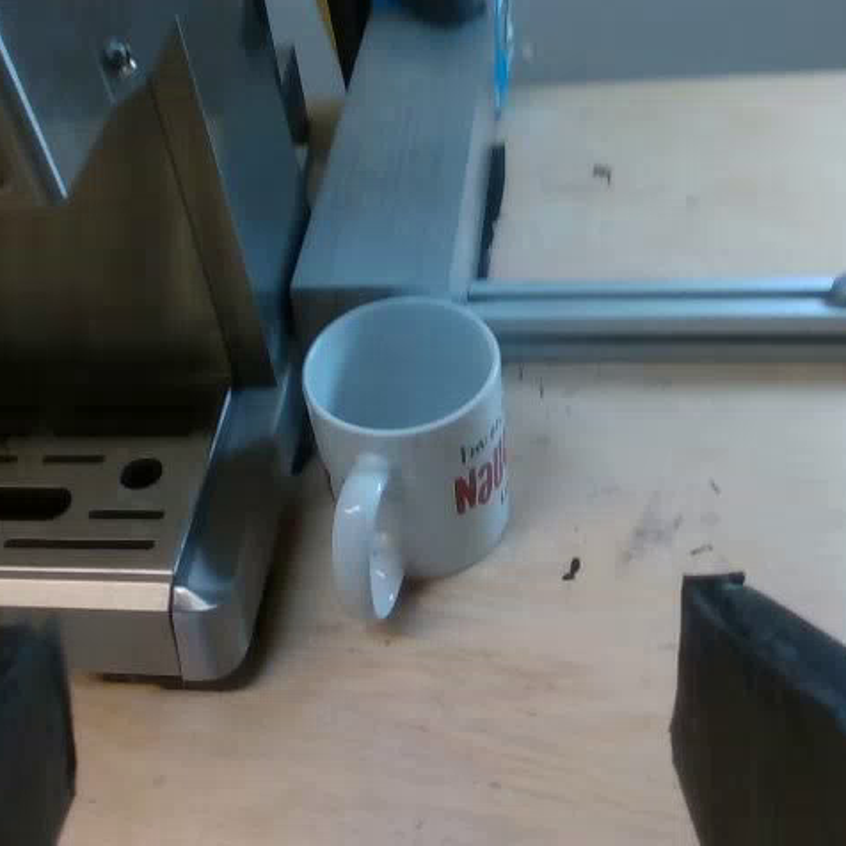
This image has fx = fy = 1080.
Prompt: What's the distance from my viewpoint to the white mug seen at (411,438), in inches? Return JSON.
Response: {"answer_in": 16.6}

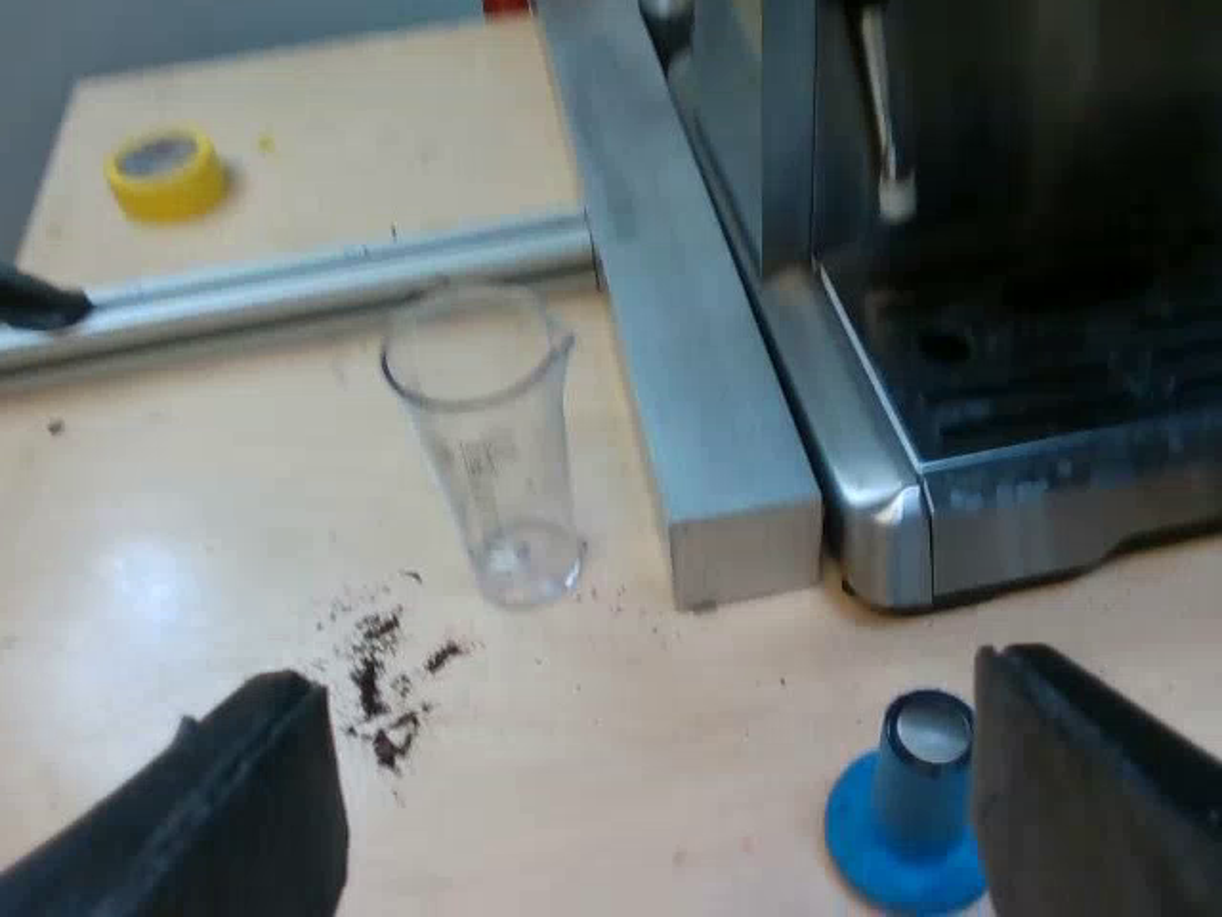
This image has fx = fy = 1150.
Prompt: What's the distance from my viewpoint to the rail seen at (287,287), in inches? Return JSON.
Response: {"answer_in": 19.9}

